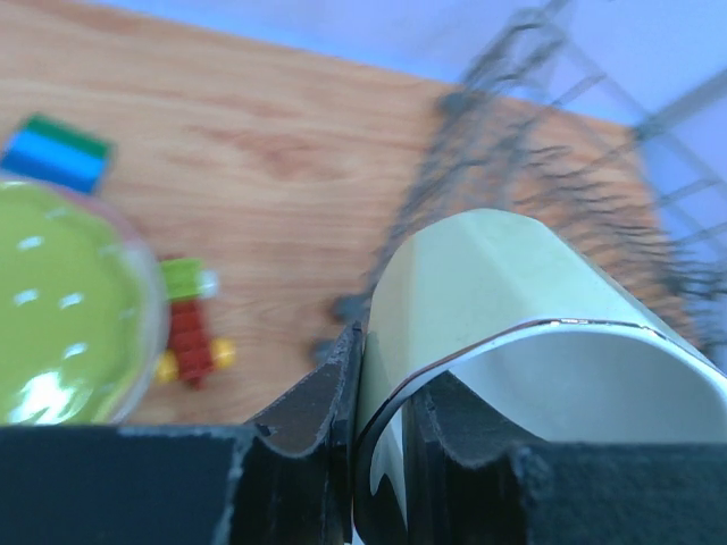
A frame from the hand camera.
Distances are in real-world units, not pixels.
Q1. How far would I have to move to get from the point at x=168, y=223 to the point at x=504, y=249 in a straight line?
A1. 15.8 in

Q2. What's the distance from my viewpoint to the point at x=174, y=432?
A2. 1.4 in

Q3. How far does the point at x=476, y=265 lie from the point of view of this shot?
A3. 4.9 in

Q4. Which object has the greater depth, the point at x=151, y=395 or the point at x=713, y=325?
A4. The point at x=713, y=325

